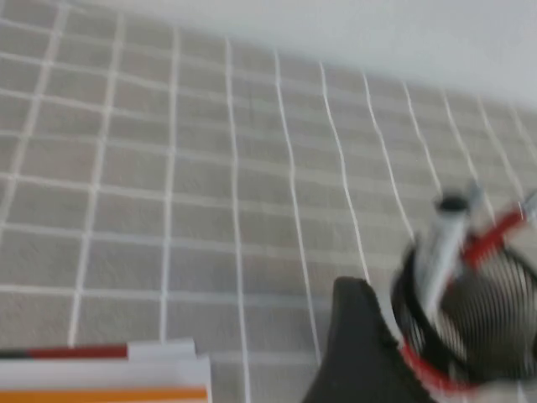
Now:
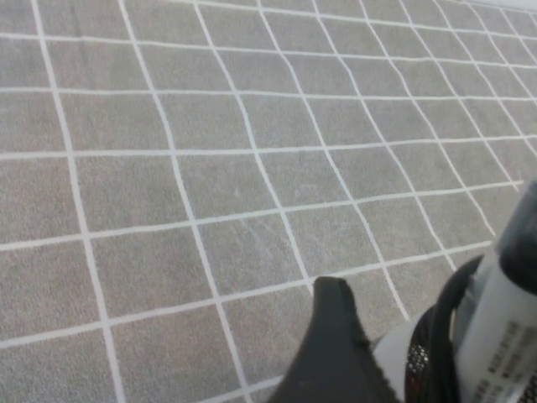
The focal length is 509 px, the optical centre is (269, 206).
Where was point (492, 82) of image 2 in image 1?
out of view
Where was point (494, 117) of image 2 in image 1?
out of view
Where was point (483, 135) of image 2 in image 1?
out of view
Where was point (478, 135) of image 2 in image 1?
out of view
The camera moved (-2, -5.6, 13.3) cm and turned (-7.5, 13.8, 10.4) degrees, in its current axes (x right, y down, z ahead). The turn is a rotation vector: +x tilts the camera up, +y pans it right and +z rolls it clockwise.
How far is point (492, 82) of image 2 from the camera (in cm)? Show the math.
Match in image 1: out of view, so can't triangulate
Depth ~ 52.6 cm
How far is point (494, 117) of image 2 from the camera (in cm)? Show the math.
Match in image 1: out of view, so can't triangulate
Depth ~ 48.5 cm
